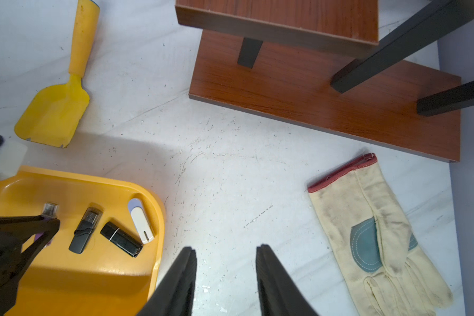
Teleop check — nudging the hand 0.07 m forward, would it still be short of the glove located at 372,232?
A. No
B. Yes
B. Yes
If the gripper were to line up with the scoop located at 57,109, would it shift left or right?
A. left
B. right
A. left
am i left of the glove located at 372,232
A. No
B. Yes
B. Yes
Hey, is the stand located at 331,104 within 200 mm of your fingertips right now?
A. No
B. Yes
A. No
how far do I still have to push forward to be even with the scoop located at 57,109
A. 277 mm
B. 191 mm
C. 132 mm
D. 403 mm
B. 191 mm
